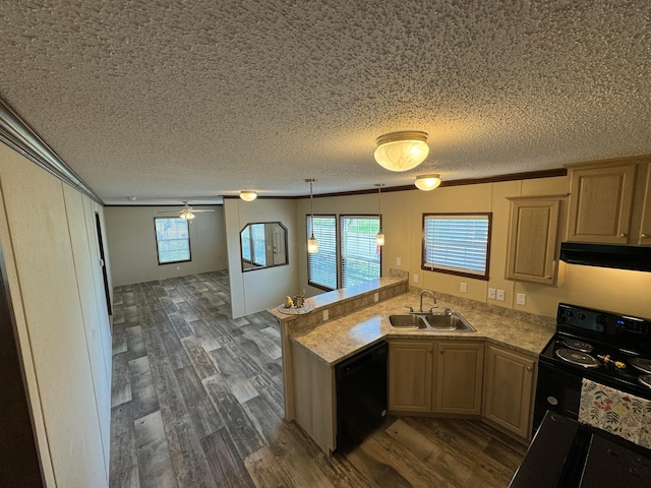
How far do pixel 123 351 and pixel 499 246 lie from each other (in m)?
5.63

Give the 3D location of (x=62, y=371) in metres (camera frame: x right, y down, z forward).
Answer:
(-1.25, 0.61, 1.29)

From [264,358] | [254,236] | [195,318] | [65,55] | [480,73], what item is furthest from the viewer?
[254,236]

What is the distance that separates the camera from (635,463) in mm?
891

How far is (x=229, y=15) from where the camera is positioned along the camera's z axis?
0.48m

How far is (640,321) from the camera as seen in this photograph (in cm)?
221

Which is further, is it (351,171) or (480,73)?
(351,171)

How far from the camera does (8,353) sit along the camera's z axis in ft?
2.65

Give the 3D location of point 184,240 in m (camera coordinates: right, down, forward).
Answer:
(-4.78, -0.12, 9.23)

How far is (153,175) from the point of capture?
2.41 m

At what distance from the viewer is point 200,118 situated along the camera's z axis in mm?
1010

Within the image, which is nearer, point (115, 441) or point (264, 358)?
point (115, 441)

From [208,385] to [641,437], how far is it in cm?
399

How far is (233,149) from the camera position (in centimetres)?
152

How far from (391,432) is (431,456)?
0.41 meters

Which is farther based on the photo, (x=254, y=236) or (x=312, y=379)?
(x=254, y=236)

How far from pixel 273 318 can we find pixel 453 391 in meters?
3.52

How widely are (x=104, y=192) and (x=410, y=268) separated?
4.79 metres

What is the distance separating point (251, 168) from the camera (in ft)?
7.01

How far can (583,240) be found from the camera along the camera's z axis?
2178 millimetres

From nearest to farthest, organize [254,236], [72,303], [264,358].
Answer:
1. [72,303]
2. [264,358]
3. [254,236]

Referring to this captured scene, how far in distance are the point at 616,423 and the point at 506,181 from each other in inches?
85.7

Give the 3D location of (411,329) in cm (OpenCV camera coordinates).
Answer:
(90, 90, 284)
